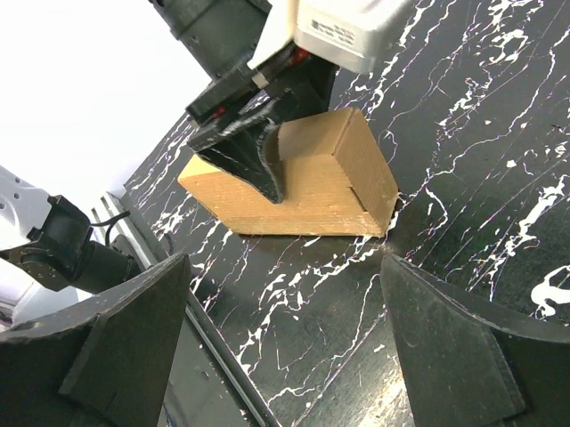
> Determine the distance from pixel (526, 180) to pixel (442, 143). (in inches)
3.0
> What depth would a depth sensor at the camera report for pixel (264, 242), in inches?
14.4
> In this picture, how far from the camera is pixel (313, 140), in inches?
9.6
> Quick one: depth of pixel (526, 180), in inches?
9.6
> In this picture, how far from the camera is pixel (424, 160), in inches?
11.9
